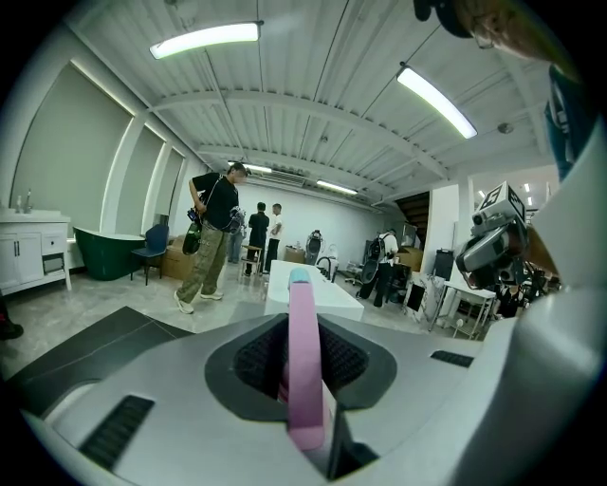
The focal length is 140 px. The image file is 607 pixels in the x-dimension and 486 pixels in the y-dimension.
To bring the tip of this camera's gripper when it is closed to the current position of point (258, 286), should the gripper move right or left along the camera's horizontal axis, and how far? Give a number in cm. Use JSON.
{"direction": "left", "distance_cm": 89.7}

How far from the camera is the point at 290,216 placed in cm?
496.6

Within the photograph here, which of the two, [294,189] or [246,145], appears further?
[294,189]

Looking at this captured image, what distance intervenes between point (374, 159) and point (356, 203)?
6.710ft

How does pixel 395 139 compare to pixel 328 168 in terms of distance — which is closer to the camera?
pixel 395 139

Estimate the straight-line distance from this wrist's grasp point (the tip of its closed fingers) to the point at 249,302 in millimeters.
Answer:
2203

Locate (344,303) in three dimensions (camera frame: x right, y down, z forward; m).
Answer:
(0.354, 0.515, 1.148)

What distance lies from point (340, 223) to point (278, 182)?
261.7 cm

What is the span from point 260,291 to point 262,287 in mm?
250

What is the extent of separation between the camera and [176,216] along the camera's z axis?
10.935 ft

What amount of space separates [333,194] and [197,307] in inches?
190.90

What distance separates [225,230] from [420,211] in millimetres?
5240

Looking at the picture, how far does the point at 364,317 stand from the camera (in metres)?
2.112

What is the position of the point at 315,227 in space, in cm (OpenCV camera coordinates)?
(42.6, -56.5, 504.7)

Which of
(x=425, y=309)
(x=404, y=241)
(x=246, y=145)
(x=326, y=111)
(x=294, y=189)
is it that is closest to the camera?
(x=326, y=111)

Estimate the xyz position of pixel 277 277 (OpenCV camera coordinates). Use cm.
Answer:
(-27.9, 37.2, 150.4)

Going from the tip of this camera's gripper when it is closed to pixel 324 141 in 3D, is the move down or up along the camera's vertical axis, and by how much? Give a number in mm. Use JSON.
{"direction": "up", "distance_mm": 2171}

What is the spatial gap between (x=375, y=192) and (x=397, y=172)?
1.325 meters

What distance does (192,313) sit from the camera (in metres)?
1.331

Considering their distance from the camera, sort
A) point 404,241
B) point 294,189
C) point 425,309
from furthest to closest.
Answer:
point 294,189 > point 404,241 > point 425,309

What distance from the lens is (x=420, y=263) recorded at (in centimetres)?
302.4

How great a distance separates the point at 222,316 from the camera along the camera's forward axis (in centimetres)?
148.1

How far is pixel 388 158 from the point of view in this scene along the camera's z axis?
2.685 meters

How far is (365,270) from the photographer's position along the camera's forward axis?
2995mm

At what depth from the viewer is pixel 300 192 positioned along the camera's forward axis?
189.24 inches

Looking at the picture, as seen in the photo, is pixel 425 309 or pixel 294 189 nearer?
pixel 425 309

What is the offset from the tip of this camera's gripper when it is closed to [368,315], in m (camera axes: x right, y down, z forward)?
(1.122, 1.206, 2.099)
